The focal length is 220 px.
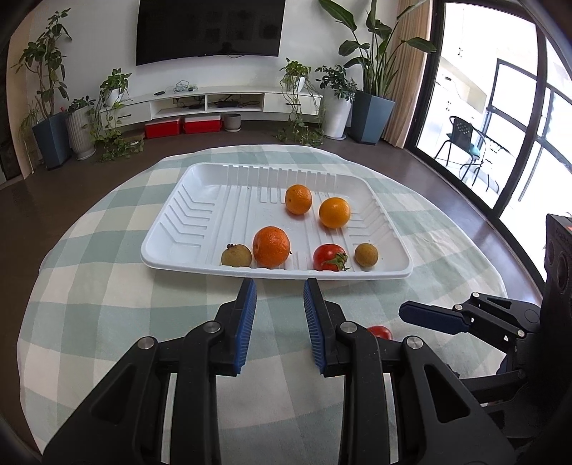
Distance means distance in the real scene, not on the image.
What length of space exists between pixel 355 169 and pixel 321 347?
0.41m

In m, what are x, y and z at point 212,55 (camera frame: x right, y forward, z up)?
(-0.610, 1.492, 1.586)

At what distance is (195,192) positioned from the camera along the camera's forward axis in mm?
296

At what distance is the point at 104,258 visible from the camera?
191 millimetres

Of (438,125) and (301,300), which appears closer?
(301,300)

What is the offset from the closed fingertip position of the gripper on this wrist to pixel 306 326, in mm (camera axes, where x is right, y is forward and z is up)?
(24, 46, -48)

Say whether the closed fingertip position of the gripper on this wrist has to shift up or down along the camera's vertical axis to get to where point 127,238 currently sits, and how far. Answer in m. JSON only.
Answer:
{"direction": "up", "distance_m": 0.024}

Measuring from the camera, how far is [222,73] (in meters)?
1.65

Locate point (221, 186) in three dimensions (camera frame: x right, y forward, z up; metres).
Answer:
(-0.087, 0.321, 0.065)

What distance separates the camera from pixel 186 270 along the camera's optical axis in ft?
0.56

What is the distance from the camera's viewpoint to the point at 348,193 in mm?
336

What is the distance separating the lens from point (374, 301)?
7.77 inches

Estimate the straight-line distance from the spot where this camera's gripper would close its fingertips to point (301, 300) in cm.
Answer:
7.3

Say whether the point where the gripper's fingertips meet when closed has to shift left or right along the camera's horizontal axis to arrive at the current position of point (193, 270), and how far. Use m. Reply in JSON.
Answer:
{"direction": "left", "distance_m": 0.071}

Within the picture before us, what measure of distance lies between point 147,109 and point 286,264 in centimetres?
193.8

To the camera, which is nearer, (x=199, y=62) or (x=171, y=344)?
(x=171, y=344)

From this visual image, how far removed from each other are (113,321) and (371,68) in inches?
94.20

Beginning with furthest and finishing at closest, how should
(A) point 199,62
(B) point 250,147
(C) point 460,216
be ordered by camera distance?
(A) point 199,62 > (C) point 460,216 > (B) point 250,147

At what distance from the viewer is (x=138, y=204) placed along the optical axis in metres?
0.27

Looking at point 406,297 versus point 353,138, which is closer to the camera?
point 406,297

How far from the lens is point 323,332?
7.7 cm

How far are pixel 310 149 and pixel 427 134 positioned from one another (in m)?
2.61

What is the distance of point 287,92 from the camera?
1.64 m

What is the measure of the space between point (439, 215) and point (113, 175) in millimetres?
1769

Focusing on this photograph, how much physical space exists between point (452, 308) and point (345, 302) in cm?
10.2

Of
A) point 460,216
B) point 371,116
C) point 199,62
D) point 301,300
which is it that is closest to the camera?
point 301,300

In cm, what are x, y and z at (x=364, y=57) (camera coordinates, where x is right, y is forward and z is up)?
(86.3, 159.8, 173.2)
